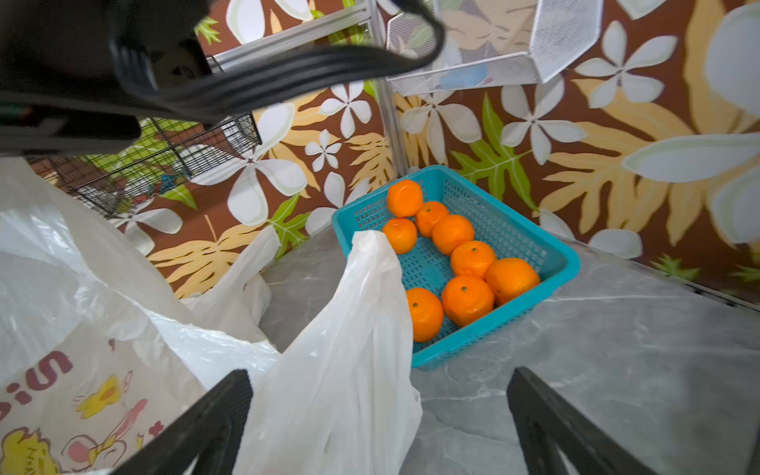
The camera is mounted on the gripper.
### How far should you strafe to line up with the glossy round oranges near [467, 263]? Roughly is fine. Write numbers in words.
fourteen centimetres to the right

### Sideways move to line up with the teal plastic lattice basket near [570, 263], please. Roughly is fine. Write numbers in words.
twenty-three centimetres to the right

### Along the line the hand is pointing, how far ahead of the fingertips does the glossy round oranges near [467, 263] lie? Roughly is fine. Write numbers in words.
thirty centimetres

